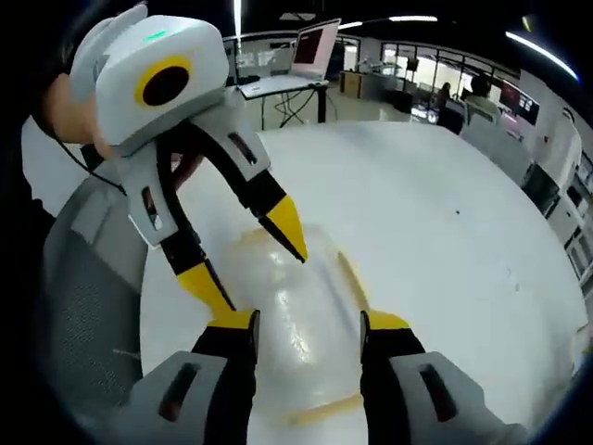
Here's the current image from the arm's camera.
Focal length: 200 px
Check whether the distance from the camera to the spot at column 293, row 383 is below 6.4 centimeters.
no
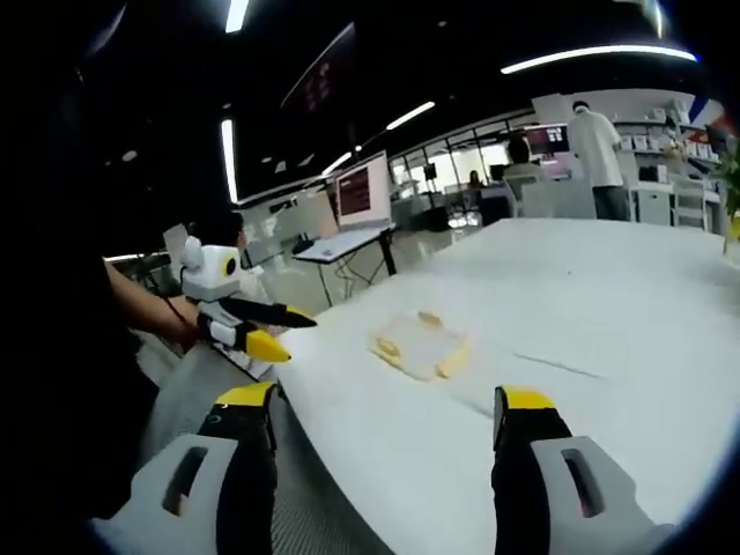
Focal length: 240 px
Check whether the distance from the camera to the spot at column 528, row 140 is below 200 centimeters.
no
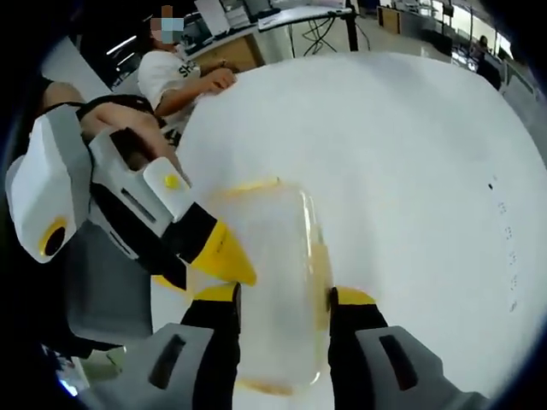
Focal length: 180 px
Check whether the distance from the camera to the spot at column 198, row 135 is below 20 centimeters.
no
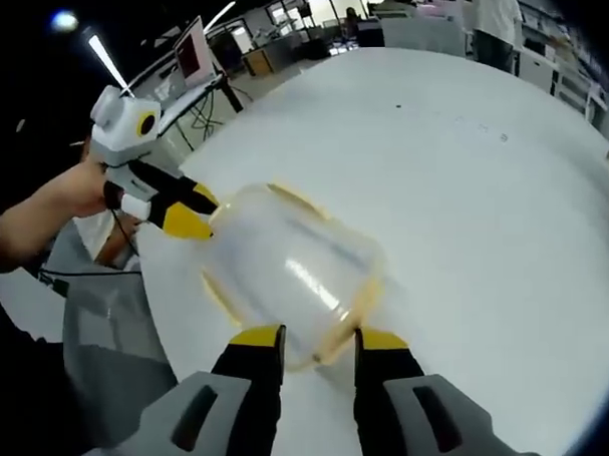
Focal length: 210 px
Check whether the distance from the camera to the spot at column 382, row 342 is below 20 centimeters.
yes
